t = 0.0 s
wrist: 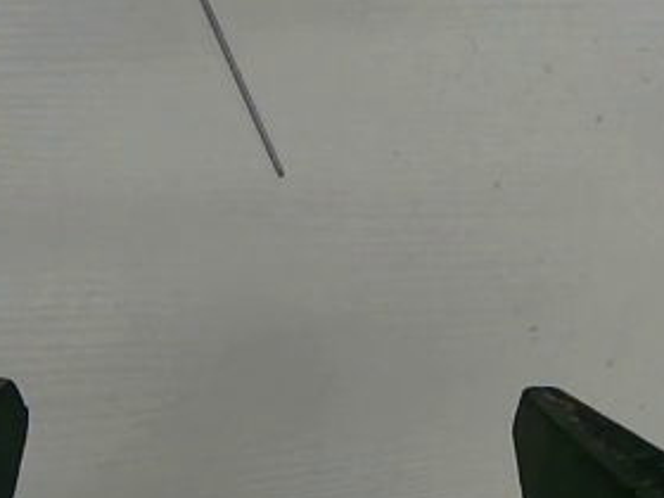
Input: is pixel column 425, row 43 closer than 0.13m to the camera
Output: no
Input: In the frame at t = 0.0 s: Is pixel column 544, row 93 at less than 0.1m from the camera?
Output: no
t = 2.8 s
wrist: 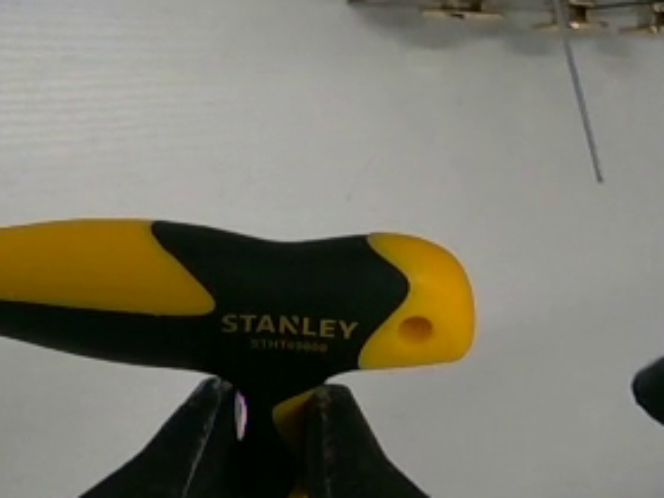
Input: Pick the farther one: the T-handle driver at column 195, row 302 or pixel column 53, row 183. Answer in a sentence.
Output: I think pixel column 53, row 183.
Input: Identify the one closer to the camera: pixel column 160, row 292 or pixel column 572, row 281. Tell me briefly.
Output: Going with pixel column 160, row 292.
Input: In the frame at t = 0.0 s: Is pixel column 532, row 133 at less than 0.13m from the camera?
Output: no
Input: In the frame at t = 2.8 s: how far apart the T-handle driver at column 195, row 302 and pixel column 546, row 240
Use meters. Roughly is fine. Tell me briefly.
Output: ~0.43m
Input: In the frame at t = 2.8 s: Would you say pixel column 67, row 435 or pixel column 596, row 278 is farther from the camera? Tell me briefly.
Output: Pixel column 596, row 278, I'd say.
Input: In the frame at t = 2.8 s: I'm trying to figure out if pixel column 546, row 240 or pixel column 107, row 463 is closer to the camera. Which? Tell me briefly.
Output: Pixel column 107, row 463, by the look of it.
